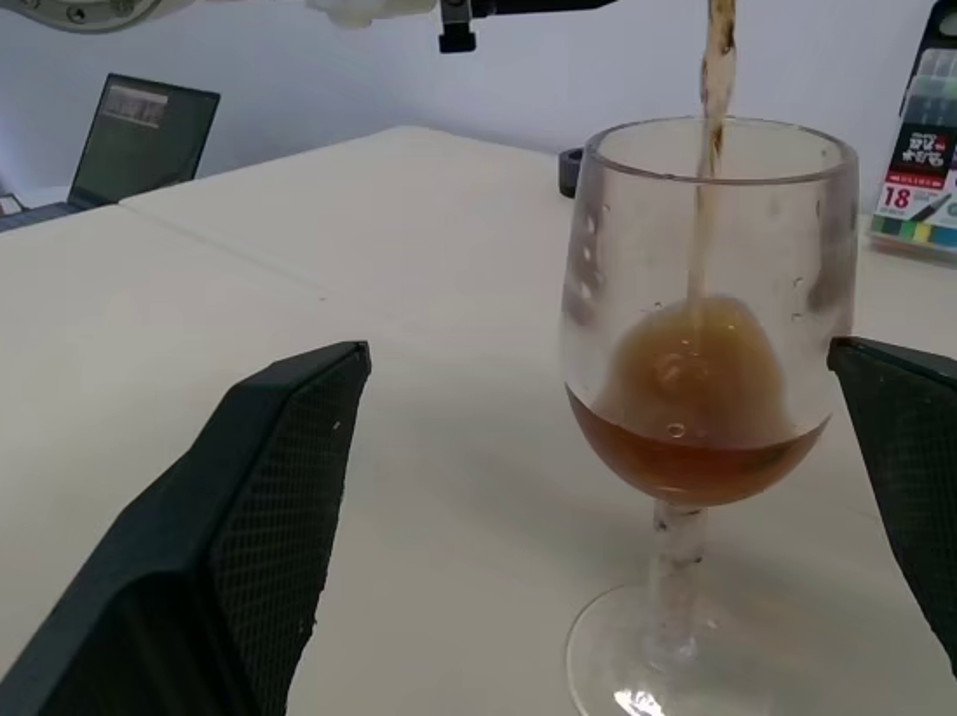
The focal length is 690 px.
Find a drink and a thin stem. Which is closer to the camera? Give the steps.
Drink: pixel (689, 420), depth ~ 15.5 cm
Thin stem: pixel (677, 525), depth ~ 20.6 cm
Compare the depths: 15.5 < 20.6
Closer to the camera: drink
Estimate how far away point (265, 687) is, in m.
0.066
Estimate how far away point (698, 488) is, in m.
0.163
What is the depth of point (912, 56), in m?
0.579
